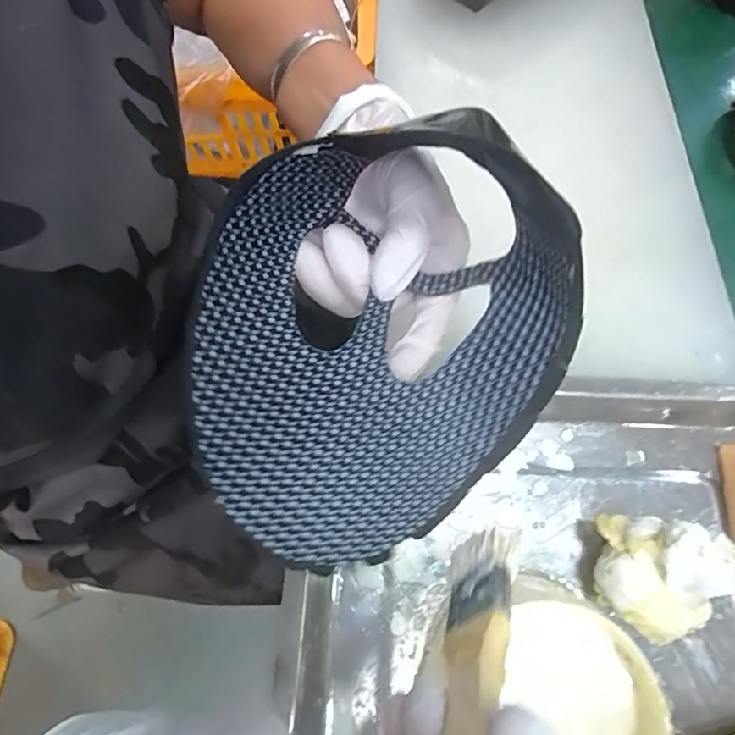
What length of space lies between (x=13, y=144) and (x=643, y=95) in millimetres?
457

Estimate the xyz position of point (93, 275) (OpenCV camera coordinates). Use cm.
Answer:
(-13.6, -4.6, 24.0)

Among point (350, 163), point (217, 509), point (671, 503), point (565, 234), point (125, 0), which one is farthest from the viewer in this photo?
point (217, 509)

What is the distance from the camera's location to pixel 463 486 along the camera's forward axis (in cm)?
21.4

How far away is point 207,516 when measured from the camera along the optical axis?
38.3cm

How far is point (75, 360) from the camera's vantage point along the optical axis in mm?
245

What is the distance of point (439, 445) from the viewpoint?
8.36 inches

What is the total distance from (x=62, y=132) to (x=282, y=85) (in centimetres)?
12.7

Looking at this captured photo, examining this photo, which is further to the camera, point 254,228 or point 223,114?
point 223,114

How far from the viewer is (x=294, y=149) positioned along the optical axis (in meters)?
0.166

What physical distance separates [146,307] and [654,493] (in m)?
0.316

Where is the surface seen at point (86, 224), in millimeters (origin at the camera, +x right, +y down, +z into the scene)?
(-134, -68, 229)

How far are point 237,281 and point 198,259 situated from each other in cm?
17.5

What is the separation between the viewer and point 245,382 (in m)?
0.188

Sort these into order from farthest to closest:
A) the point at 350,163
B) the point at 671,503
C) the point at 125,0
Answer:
the point at 671,503
the point at 125,0
the point at 350,163

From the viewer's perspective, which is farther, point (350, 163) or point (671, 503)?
point (671, 503)

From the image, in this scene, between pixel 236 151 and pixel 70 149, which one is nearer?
pixel 70 149

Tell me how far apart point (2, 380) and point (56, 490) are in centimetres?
17.7

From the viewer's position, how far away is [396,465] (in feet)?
0.675

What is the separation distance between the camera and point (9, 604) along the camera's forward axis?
98.9 centimetres

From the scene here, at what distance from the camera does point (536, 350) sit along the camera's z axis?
19.5 cm

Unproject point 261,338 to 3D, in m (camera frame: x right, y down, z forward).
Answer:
(-0.043, -0.012, 0.192)

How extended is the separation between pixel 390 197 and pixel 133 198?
5.55 inches
